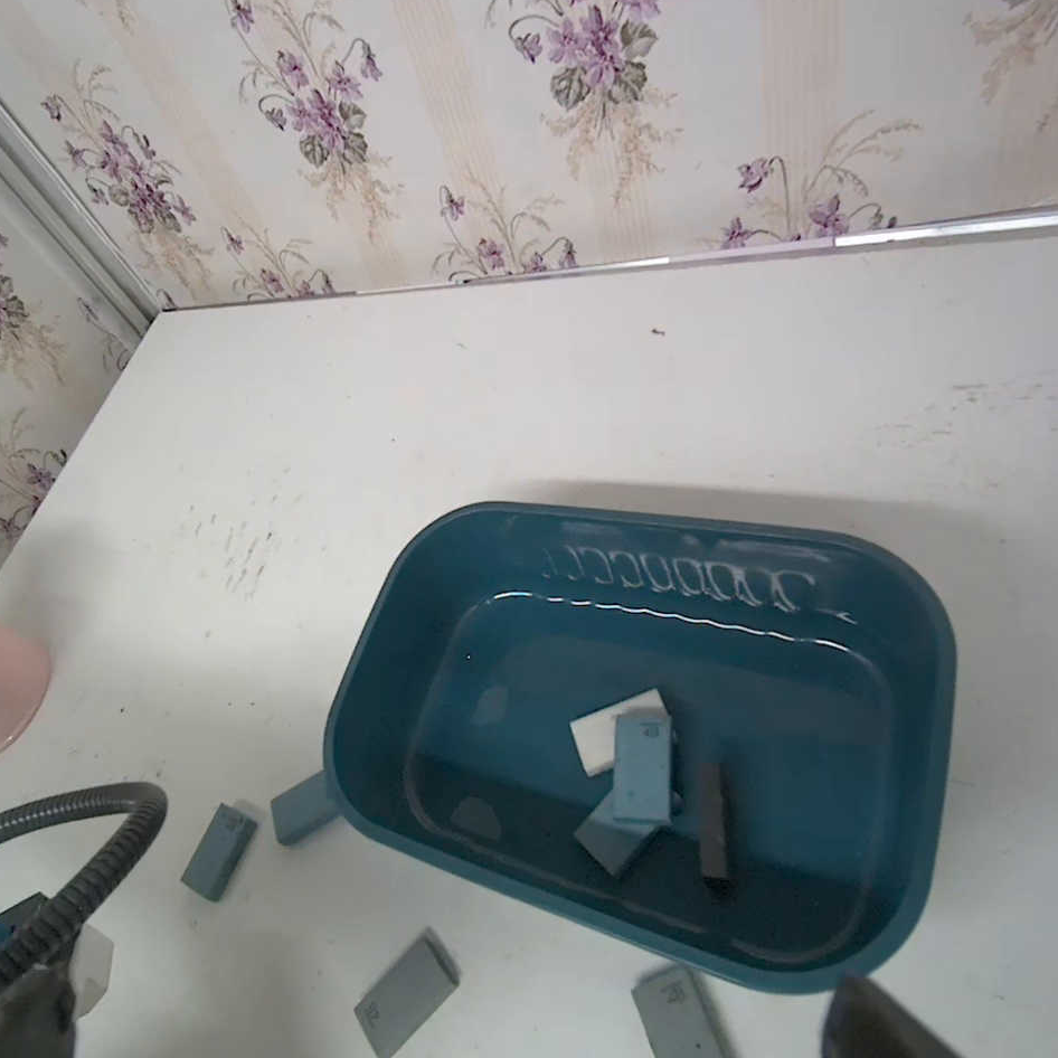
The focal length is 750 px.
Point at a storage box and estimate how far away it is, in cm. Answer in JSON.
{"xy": [360, 668], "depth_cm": 37.2}
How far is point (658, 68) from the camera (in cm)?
45.7
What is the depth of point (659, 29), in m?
0.442
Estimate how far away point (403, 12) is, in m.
0.486
